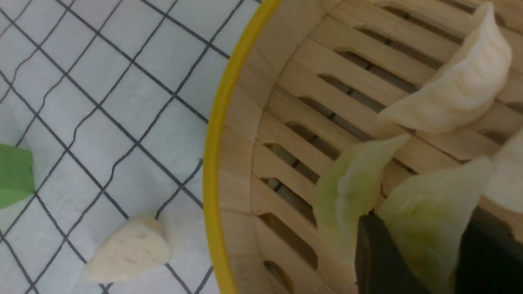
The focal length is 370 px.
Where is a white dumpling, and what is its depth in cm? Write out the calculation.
Location: (454, 94)
Endpoints: (440, 68), (486, 111)
Size in pixels = √((486 − 440)² + (111 − 68)²) = 63 px
Real size ≈ 2.4 cm
Distance from the camera = focal length × real size / size in pixels = 370 × 2.4 / 63 = 14.1 cm
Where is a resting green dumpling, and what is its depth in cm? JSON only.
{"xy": [347, 192], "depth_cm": 14.1}
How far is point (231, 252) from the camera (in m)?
0.137
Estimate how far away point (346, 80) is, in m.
0.168
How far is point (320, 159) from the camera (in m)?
0.161
